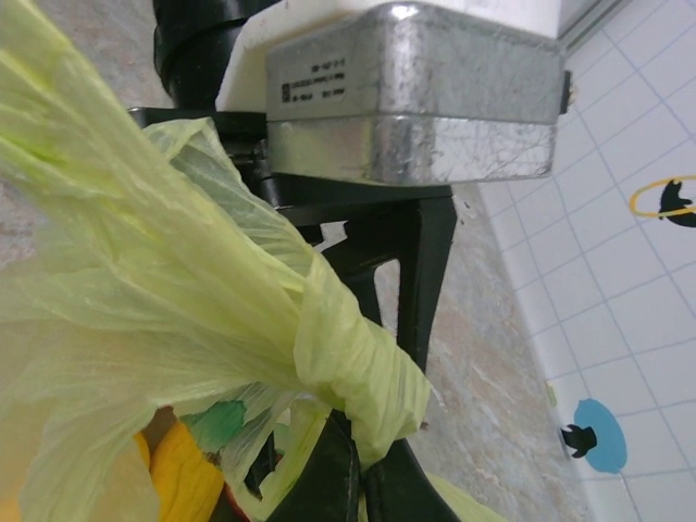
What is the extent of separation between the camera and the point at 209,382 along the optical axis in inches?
3.96

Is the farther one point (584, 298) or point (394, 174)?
point (584, 298)

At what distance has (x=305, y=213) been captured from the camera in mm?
118

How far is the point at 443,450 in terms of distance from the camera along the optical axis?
421mm

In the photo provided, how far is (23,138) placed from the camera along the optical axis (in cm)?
7.1

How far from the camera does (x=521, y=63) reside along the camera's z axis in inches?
2.59

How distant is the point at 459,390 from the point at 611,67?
542 millimetres

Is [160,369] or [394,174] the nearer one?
[394,174]

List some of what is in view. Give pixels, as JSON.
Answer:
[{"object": "plastic bag", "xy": [152, 294]}]

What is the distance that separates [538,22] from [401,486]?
73 millimetres

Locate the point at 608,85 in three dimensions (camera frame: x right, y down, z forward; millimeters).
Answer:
(387, -266, 636)

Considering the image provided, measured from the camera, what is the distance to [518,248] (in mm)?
710

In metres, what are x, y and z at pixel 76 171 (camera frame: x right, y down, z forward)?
(-0.048, -0.016, 0.073)

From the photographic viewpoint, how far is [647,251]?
1.779 feet

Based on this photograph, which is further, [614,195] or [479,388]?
[614,195]

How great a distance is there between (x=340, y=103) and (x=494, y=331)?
557mm

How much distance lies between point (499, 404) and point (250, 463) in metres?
0.46

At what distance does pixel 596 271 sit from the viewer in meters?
0.59
